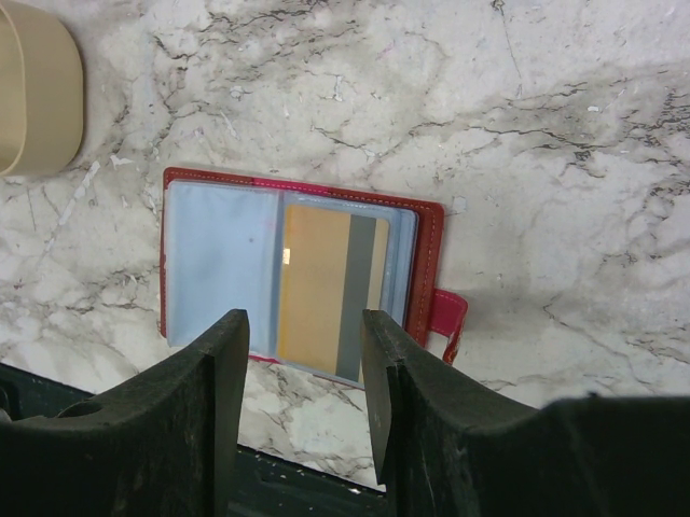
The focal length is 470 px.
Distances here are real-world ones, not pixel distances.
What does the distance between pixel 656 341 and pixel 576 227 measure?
0.186 ft

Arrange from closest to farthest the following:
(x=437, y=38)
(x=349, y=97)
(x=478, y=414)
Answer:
(x=478, y=414) < (x=437, y=38) < (x=349, y=97)

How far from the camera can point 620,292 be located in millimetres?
196

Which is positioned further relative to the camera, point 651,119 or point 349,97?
point 349,97

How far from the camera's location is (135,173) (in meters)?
0.284

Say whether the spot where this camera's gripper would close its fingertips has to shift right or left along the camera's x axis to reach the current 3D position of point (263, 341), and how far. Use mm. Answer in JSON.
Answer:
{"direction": "left", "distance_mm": 33}

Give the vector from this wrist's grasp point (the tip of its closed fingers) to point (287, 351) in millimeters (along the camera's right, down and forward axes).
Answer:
(-19, 31, 104)

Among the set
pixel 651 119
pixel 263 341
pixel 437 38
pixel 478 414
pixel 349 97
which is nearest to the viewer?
pixel 478 414

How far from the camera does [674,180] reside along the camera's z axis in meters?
0.181

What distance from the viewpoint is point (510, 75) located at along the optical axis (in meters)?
0.195

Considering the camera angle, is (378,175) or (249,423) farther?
(249,423)

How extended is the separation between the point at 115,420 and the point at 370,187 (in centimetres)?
18.0

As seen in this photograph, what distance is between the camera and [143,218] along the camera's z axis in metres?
0.289

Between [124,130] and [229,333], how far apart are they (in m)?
0.217

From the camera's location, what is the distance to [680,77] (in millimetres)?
174

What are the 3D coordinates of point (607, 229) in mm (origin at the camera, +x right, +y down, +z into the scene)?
(107, -12, 193)

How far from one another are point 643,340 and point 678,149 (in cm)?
7.7

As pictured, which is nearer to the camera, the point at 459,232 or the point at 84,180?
the point at 459,232

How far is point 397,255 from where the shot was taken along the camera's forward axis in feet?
0.710

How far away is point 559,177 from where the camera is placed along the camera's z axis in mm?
196

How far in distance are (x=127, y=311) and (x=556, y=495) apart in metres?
0.321

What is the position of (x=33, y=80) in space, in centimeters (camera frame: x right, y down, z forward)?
(-17.1, -9.8, 24.8)

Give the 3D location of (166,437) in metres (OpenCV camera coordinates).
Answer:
(-0.027, 0.027, 0.069)

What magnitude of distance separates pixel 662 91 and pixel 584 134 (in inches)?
1.12

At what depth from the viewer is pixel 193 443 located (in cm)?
8.4

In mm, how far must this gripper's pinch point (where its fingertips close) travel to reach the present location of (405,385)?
66

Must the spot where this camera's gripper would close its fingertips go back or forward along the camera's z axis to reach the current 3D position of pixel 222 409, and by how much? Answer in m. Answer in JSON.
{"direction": "back", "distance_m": 0.041}
